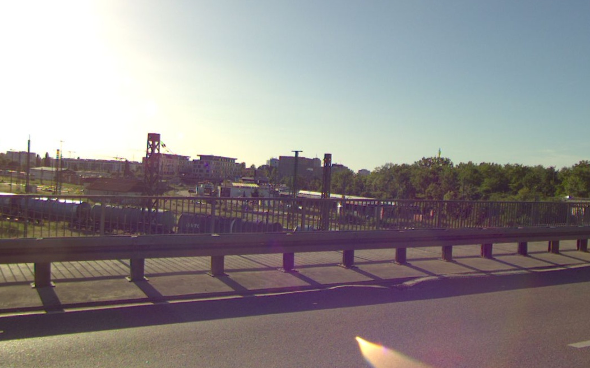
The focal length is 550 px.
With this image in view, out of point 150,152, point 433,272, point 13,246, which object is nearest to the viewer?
point 13,246

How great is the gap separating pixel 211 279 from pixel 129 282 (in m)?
1.20

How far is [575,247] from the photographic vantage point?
14.3 m

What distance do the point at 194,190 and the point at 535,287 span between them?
636 centimetres

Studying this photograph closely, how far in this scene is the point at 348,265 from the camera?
9693mm

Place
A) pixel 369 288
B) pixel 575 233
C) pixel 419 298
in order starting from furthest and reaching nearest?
pixel 575 233 → pixel 369 288 → pixel 419 298

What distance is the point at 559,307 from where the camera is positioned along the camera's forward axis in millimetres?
7566

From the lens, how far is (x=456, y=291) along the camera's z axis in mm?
8417

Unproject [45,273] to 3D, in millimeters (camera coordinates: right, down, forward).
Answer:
(-3442, 1187, 7287)

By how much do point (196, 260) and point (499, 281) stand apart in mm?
4950

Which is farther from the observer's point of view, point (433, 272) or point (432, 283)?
point (433, 272)

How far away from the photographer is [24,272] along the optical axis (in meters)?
7.54

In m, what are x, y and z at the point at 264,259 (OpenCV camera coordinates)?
(-0.55, 1.27, 9.63)

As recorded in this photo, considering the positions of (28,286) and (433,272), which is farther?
(433,272)

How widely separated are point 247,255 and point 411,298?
325 cm

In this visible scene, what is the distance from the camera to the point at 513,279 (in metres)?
9.79

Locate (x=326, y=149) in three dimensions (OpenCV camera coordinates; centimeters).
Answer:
(197, -218, 3695)

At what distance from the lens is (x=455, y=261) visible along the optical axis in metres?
11.1

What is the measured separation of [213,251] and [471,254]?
236 inches

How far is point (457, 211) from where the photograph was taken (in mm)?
16424

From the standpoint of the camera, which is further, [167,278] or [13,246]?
[167,278]

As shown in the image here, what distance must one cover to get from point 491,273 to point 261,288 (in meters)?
4.63

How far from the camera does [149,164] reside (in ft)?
69.8
